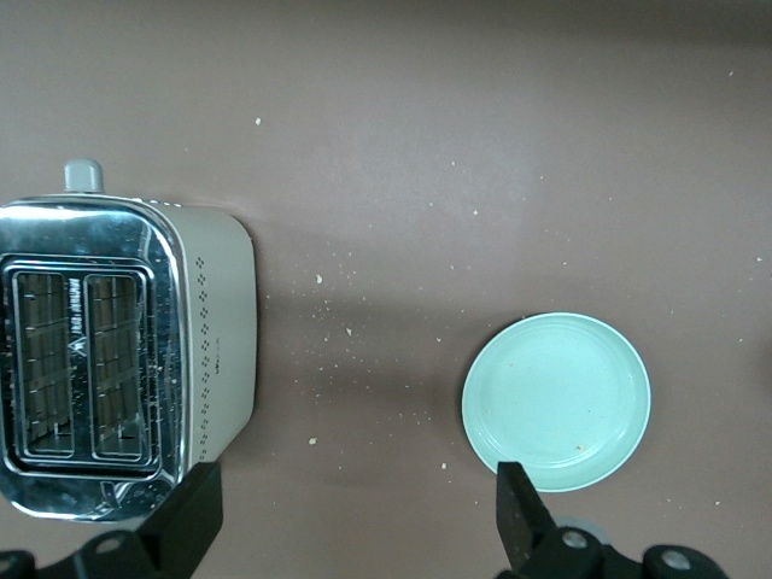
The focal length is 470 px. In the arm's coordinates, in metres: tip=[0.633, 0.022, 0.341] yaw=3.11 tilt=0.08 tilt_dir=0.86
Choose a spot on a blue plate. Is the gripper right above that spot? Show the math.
Blue plate: at (556, 403)
Going straight down, the gripper lands at: (396, 303)
Error right in the picture: about 0.174 m
Error up in the picture: about -0.113 m
Picture right, in the arm's axes = (cos(yaw), sin(yaw)) = (cos(3.11), sin(3.11)) = (-1.000, 0.032)
Picture up, in the arm's axes = (-sin(yaw), cos(yaw)) = (-0.032, -1.000)
Move = error right * picture right + error up * picture up = 0.174 * (-1.000, 0.032) + (-0.113) * (-0.032, -1.000) = (-0.170, 0.119) m
New position = tip + move = (0.633, 0.022) + (-0.170, 0.119) = (0.463, 0.141) m
Length of the move = sqrt((-0.170)^2 + 0.119^2) = 0.208 m
Lined up (within 0.02 m)? 0.208 >= 0.02, so no
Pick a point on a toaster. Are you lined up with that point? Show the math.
Toaster: at (85, 328)
Going straight down, the gripper lands at: (396, 303)
Error right in the picture: about -0.219 m
Error up in the picture: about 0.016 m (measured in the arm's xy plane; from this camera angle, the point appears below the landing spot)
Picture right, in the arm's axes = (cos(yaw), sin(yaw)) = (cos(3.11), sin(3.11)) = (-1.000, 0.032)
Picture up, in the arm's axes = (-sin(yaw), cos(yaw)) = (-0.032, -1.000)
Move = error right * picture right + error up * picture up = -0.219 * (-1.000, 0.032) + 0.016 * (-0.032, -1.000) = (0.218, -0.023) m
New position = tip + move = (0.633, 0.022) + (0.218, -0.023) = (0.851, -0.001) m
Length of the move = sqrt(0.218^2 + (-0.023)^2) = 0.219 m
Lined up (within 0.02 m)? 0.219 >= 0.02, so no
